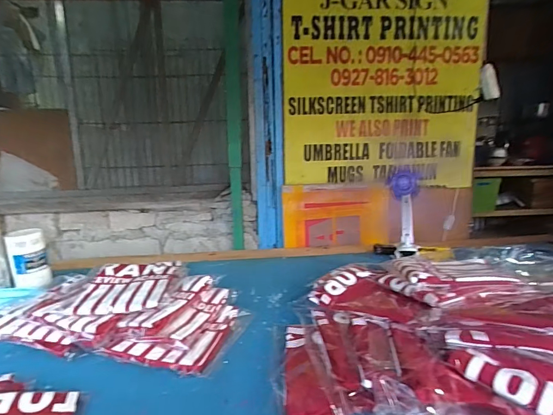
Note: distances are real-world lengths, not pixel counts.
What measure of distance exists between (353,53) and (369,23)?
0.126m

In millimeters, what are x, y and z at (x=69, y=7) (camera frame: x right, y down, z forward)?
(-792, -764, 1364)

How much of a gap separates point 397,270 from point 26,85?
1.550 metres

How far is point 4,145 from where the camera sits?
57.00 inches

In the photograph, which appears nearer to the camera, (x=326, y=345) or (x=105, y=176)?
(x=326, y=345)

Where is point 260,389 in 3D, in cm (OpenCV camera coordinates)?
(-2.7, 30.9, 61.1)

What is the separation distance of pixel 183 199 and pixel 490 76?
1203mm

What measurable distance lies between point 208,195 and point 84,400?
965 millimetres

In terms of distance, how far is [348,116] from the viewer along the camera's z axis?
1.447 metres

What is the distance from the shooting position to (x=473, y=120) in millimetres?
1442

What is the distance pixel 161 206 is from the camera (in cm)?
147.4

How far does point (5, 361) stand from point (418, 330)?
2.668 feet

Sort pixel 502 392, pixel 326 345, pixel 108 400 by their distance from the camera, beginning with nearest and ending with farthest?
pixel 502 392
pixel 108 400
pixel 326 345

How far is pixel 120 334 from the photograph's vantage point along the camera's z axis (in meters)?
0.728

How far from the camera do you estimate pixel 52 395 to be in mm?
579

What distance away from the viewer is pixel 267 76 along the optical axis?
141.1 cm

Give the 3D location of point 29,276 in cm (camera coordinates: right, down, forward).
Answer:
(-73.4, 20.5, 105.6)

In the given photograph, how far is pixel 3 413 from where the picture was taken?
1.735 feet

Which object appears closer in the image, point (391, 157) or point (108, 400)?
point (108, 400)

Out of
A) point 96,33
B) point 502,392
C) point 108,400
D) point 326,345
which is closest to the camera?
point 502,392

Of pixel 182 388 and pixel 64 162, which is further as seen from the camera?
pixel 64 162

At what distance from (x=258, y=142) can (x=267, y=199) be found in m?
0.236

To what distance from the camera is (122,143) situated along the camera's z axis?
4.870ft
